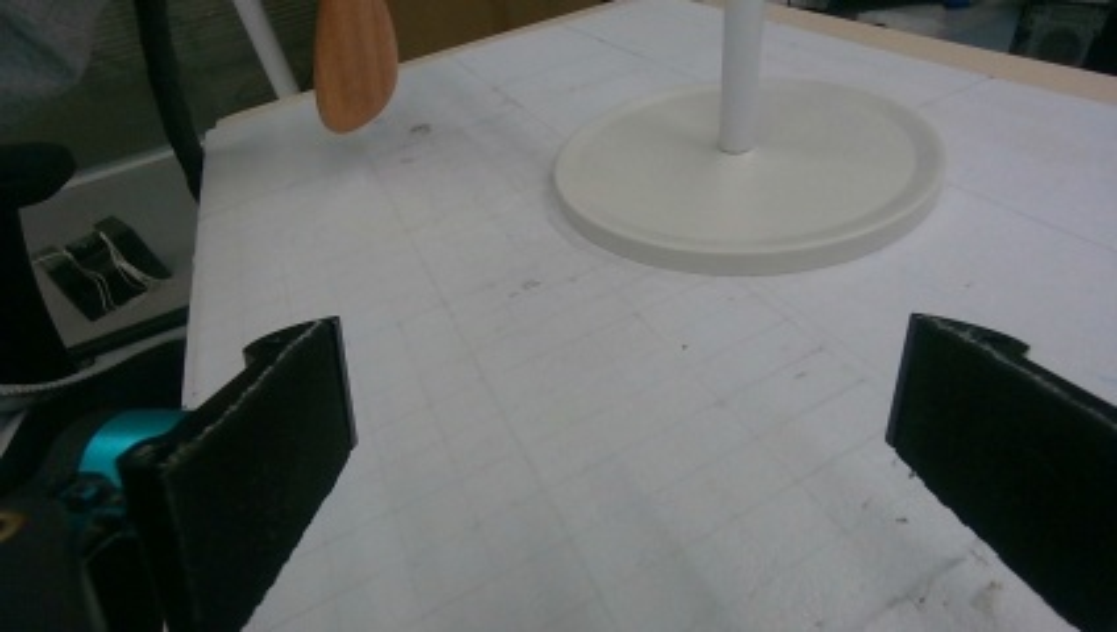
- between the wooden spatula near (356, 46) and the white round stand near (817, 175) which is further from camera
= wooden spatula
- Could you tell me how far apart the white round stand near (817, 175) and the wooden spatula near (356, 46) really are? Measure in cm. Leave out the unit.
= 29.1
